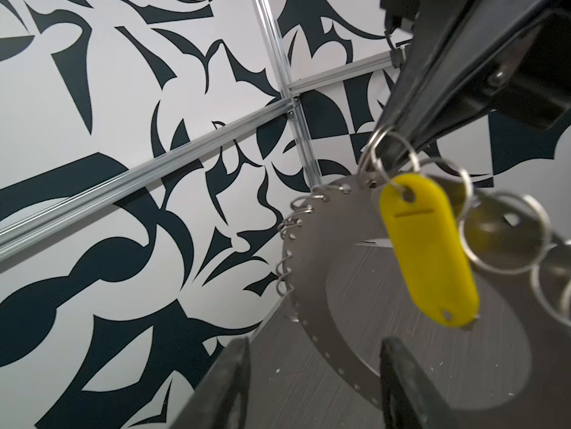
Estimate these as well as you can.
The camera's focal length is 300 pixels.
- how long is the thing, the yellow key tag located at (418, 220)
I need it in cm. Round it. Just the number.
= 5
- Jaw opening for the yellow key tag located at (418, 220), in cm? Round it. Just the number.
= 2
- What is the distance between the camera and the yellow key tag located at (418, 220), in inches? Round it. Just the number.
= 4
